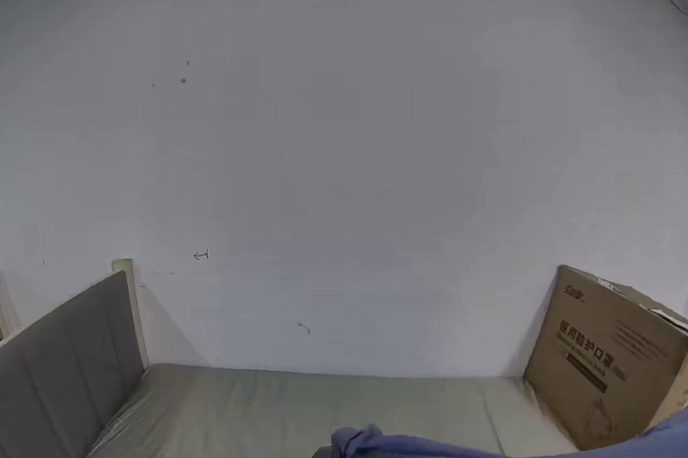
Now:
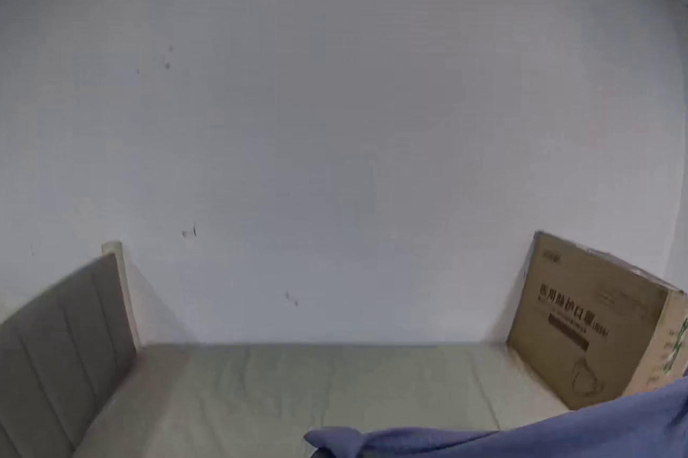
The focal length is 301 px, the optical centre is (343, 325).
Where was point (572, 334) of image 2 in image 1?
[590, 375]
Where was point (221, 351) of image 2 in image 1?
[230, 375]
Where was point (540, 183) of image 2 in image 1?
[565, 214]
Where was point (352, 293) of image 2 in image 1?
[366, 324]
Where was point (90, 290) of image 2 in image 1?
[99, 307]
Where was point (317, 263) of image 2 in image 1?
[332, 292]
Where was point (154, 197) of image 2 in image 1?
[166, 214]
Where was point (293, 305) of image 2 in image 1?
[305, 332]
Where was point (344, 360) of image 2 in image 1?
[354, 392]
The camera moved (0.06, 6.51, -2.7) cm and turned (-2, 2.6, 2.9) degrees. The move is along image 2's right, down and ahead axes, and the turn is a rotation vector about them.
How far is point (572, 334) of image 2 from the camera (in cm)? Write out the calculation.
In image 1: (590, 375)
Lens distortion: too large to triangulate
Depth ≈ 84.5 cm
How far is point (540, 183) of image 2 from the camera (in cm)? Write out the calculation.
In image 1: (565, 214)
Lens distortion: too large to triangulate
Depth ≈ 90.8 cm
